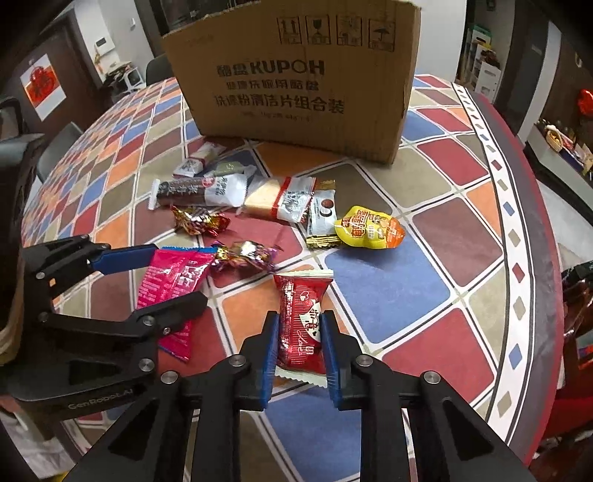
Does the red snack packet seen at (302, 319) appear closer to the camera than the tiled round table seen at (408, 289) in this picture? yes
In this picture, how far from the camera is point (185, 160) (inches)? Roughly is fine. Somewhere near 9 inches.
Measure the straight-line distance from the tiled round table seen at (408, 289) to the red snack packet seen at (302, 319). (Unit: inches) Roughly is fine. It's about 3 inches.
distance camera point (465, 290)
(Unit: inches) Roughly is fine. Close to 5 inches.
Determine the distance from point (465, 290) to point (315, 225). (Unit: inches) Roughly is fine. Estimated: 5 inches.
